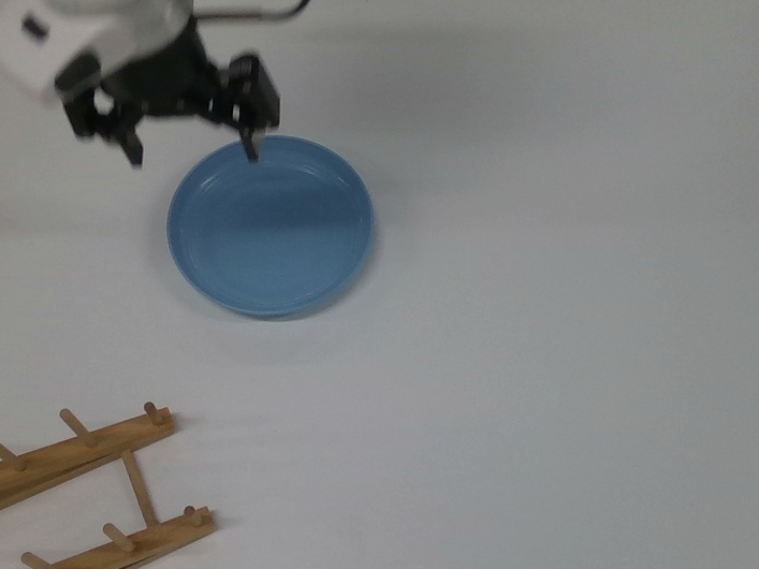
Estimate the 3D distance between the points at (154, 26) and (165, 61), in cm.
3.9
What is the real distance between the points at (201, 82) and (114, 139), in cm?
10.0
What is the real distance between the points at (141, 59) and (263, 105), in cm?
10.9
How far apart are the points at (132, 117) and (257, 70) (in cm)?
9.8
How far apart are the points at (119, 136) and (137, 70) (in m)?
0.119
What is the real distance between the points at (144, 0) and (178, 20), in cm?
3.7
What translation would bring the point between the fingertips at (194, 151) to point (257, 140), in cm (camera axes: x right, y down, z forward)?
5.3, -0.5, -2.5
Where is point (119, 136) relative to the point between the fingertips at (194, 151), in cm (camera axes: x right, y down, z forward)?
-4.8, -0.5, -4.2
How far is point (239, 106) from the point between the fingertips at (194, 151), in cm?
6.5
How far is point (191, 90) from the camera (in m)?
0.673
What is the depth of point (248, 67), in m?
0.667
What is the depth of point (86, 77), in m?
0.578
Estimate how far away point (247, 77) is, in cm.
66.3
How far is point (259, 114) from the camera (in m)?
0.699
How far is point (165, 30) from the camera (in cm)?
58.7
